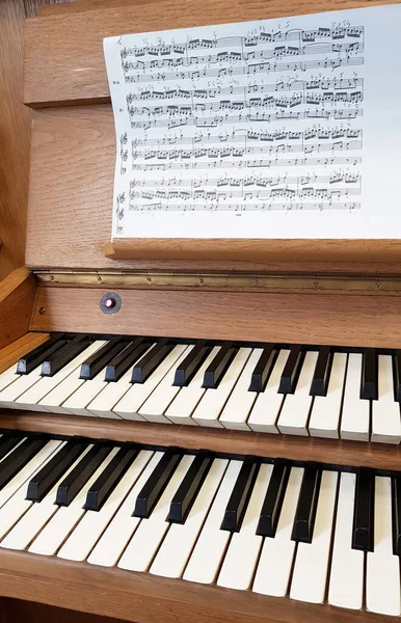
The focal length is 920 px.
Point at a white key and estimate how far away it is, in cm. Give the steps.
Location: (345, 552)
Edge pixels: (345, 472), (346, 606)
Span in pixels = √((346 − 345)² + (606 − 472)²) = 134 px
Real span ≈ 10.3 cm
Distance = focal length × real span / span in pixels = 920 × 10.3 / 134 = 70.7 cm
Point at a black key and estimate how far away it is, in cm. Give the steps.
Location: (364, 511)
Edge pixels: (363, 549), (366, 469)
Span in pixels = √((366 − 363)² + (549 − 469)²) = 80 px
Real span ≈ 6.4 cm
Distance = focal length × real span / span in pixels = 920 × 6.4 / 80 = 73.6 cm
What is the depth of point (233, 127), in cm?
85.6
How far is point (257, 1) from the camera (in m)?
0.829
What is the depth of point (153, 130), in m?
0.889
